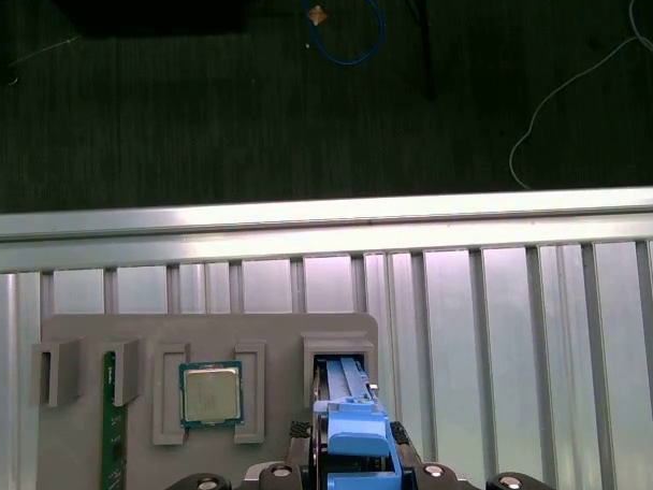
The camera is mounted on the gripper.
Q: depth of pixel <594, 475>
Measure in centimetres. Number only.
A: 27.5
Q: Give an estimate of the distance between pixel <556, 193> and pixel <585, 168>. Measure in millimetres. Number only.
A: 1059
